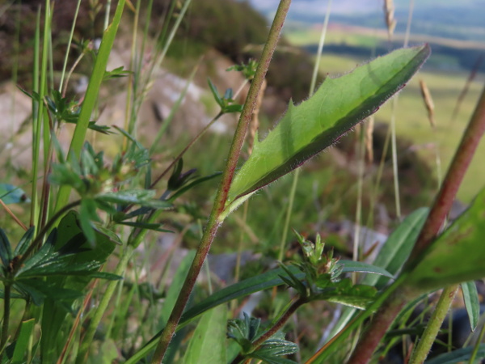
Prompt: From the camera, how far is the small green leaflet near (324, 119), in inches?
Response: 7.7 in

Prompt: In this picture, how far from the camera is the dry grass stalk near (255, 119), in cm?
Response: 28.3 cm

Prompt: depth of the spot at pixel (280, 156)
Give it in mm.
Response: 195 mm

